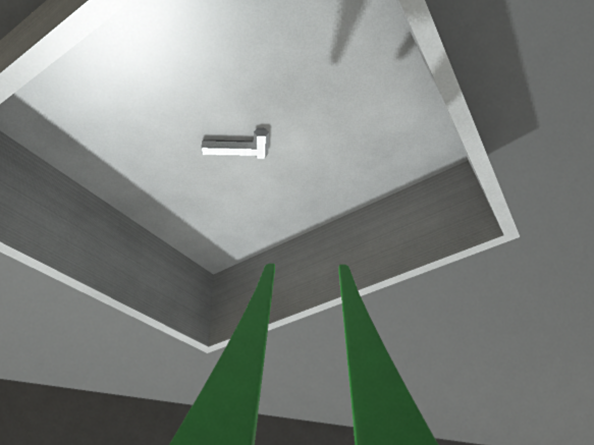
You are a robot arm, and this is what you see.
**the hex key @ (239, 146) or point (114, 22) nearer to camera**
Point (114, 22)

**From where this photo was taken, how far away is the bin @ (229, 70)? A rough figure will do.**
202mm

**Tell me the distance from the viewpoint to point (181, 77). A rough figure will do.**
204mm

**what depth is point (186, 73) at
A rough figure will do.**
202mm

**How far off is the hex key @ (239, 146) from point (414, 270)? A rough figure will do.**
112mm

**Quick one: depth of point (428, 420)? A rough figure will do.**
640mm

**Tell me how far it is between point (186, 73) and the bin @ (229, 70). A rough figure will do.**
19mm

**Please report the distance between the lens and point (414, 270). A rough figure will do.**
237mm

